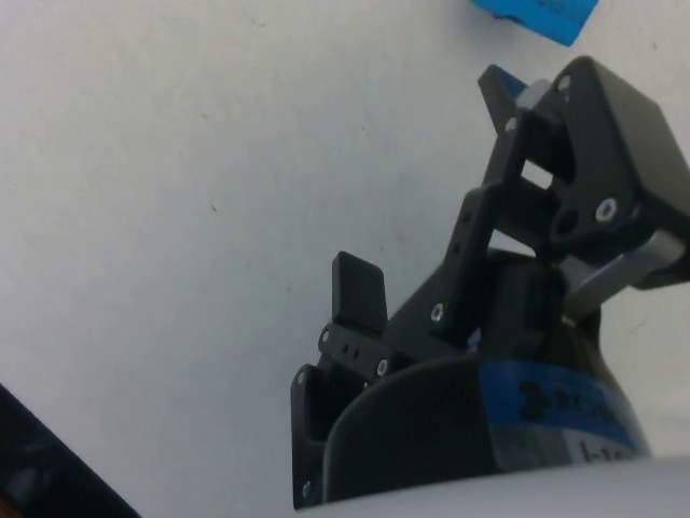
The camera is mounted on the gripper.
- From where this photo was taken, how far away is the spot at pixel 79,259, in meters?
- 0.515 meters
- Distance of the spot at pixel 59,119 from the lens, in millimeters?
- 447 millimeters
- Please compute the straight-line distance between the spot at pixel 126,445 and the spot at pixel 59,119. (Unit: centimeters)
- 33.2 centimeters
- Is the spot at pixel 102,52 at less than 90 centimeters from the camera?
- yes
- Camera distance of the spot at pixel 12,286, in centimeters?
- 53.8 centimeters
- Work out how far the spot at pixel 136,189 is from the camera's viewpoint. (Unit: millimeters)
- 472 millimeters
